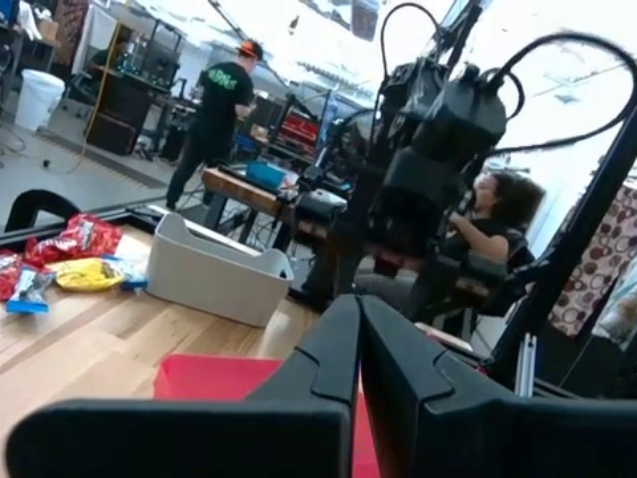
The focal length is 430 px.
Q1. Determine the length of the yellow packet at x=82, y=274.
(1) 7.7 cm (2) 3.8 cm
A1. 1

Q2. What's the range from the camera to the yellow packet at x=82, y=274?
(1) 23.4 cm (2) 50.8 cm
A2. 2

